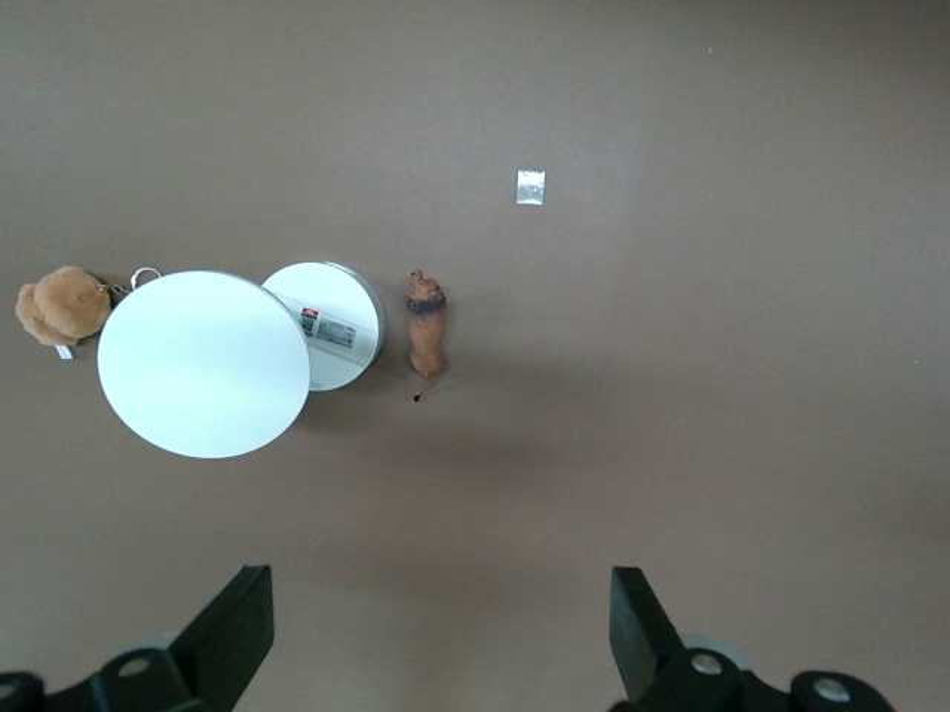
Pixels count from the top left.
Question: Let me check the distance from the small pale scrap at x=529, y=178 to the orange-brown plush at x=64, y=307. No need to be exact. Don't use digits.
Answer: Forty-three centimetres.

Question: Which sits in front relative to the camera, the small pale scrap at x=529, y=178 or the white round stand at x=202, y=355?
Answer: The white round stand.

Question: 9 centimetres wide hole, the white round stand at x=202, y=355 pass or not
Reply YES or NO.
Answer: NO.

